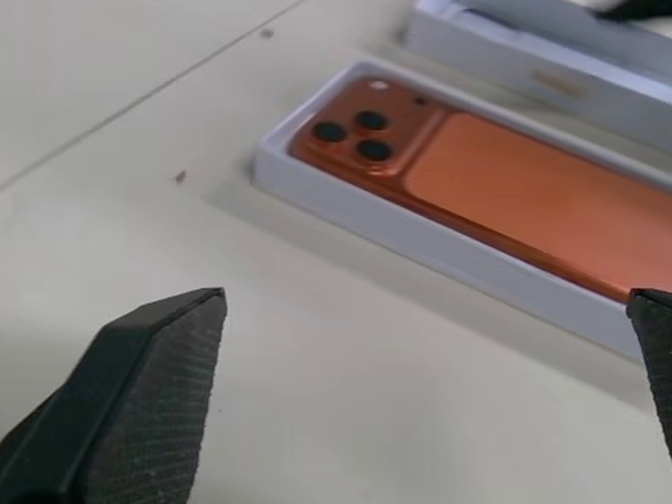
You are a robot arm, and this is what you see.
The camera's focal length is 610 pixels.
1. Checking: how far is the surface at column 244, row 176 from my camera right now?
~246 millimeters
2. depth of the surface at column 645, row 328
~94 millimeters
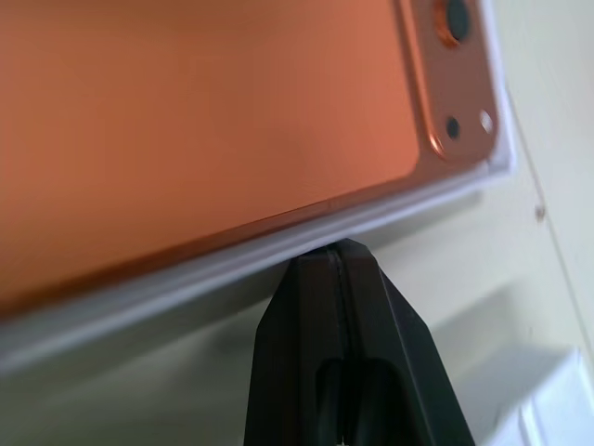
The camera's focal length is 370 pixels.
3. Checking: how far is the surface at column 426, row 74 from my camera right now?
~123 millimeters
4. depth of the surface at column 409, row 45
~121 millimeters
